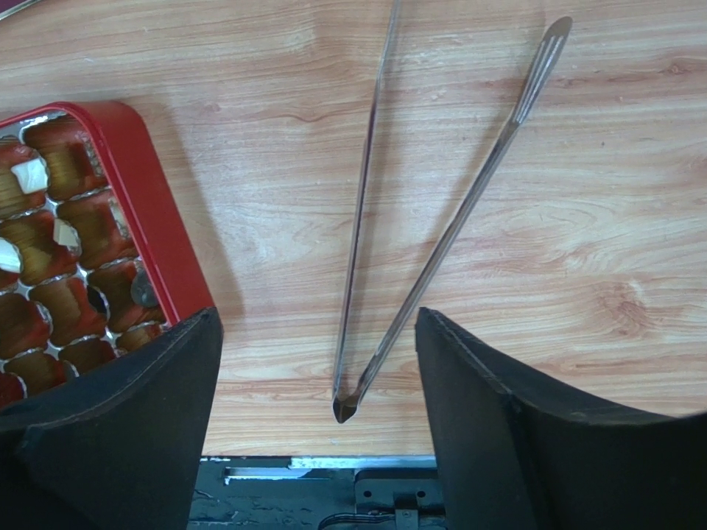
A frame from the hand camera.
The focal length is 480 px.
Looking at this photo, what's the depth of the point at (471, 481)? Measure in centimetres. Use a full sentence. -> The point at (471, 481) appears at a camera distance of 9.6cm.
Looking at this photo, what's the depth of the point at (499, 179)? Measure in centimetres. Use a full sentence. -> The point at (499, 179) appears at a camera distance of 29.4cm.
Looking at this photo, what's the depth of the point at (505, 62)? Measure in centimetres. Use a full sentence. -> The point at (505, 62) appears at a camera distance of 27.3cm.
